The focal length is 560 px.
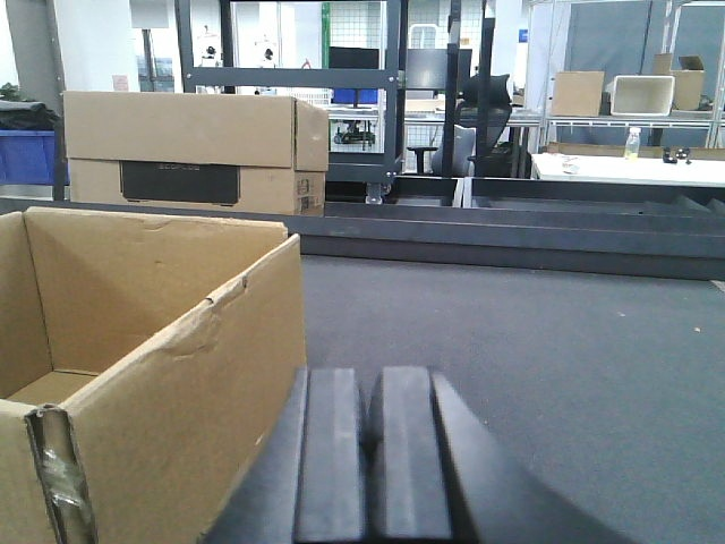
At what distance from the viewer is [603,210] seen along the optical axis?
1.700 metres

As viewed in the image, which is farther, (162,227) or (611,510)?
(162,227)

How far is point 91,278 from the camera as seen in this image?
62.9 centimetres

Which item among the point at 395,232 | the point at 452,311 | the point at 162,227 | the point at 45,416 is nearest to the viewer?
the point at 45,416

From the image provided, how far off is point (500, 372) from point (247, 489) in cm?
63.0

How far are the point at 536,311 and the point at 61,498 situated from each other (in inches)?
27.37

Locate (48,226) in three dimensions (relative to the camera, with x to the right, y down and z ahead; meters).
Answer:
(-0.339, -0.028, 0.609)

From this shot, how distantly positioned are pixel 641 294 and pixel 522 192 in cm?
99.6

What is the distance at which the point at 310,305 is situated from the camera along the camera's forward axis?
84.4 centimetres

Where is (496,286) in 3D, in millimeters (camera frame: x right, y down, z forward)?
(223, 56, 924)

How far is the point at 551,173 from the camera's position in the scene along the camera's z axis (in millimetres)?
2117

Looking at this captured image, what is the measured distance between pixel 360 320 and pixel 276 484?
2.397 ft

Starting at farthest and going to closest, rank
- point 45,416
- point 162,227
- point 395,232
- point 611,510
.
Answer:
point 395,232
point 162,227
point 611,510
point 45,416

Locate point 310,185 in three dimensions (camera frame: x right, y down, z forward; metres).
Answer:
(-0.106, -0.140, 1.163)

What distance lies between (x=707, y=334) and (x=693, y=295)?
0.147 meters

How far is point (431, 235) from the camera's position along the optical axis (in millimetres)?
1023

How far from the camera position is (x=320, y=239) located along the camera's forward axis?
3.486 feet

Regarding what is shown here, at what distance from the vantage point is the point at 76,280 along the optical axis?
626mm

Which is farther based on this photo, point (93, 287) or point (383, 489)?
point (93, 287)

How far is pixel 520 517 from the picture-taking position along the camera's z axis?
2.60 inches

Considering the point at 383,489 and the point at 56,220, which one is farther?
the point at 56,220

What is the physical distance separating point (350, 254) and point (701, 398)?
2.023ft

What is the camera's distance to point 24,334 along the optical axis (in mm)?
615
